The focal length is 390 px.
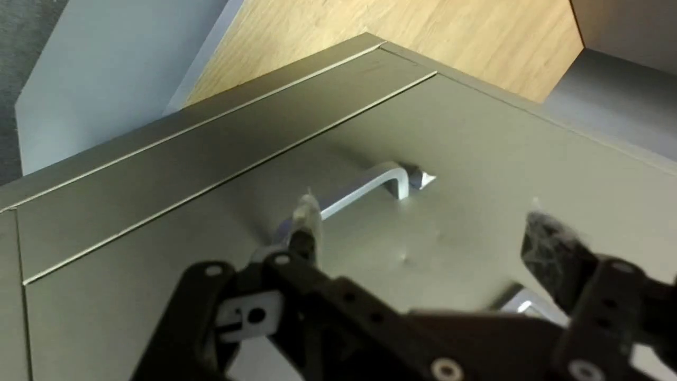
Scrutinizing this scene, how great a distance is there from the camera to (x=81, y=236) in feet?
0.898

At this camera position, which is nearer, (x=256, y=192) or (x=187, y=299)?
(x=187, y=299)

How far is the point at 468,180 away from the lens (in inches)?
10.55

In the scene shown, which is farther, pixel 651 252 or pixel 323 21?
pixel 323 21

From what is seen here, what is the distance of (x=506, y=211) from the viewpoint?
0.804ft

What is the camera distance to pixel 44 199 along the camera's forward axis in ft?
1.008

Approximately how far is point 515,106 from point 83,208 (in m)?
0.349

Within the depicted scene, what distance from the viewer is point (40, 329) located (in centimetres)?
22.4

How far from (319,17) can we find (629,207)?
328 mm

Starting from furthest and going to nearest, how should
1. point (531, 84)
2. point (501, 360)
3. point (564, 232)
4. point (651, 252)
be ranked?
point (531, 84)
point (651, 252)
point (564, 232)
point (501, 360)

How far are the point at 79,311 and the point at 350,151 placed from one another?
207 millimetres

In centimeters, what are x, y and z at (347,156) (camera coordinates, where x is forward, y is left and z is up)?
(30.3, -0.5, 2.7)

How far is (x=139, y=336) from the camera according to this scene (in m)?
0.216

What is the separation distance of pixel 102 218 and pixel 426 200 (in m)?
0.235

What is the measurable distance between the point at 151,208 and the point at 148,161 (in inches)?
2.49

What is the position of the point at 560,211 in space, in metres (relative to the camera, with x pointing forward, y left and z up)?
(0.238, -0.135, -0.013)

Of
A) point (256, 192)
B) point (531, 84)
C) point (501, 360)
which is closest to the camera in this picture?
point (501, 360)

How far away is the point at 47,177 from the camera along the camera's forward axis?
0.330 m

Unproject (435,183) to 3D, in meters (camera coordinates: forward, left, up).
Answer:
(0.271, -0.066, 0.005)

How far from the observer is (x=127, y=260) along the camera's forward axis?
25.5cm

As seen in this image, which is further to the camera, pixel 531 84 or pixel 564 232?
pixel 531 84

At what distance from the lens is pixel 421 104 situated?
0.340 meters

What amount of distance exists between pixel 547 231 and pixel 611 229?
0.112 metres
